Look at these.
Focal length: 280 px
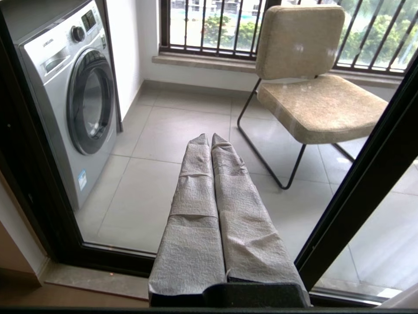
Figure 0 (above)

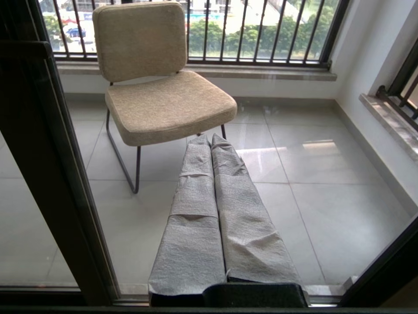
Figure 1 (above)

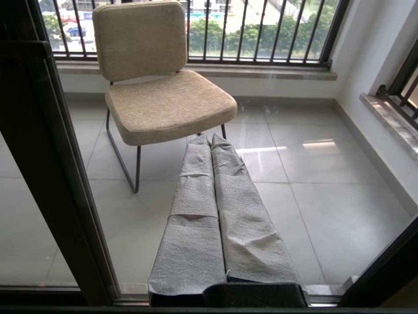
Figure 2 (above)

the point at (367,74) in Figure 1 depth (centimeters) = 192
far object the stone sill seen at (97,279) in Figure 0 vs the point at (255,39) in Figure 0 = point at (255,39) in Figure 0
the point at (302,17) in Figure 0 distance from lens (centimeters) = 158
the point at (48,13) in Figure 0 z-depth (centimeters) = 101
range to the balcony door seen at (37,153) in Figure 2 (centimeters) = 46
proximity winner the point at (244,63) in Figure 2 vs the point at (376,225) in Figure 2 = point at (376,225) in Figure 2
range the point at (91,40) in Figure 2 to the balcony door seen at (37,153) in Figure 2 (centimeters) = 183
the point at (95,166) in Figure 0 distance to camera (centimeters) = 142
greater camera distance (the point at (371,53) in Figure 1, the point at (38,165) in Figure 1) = point at (371,53) in Figure 1
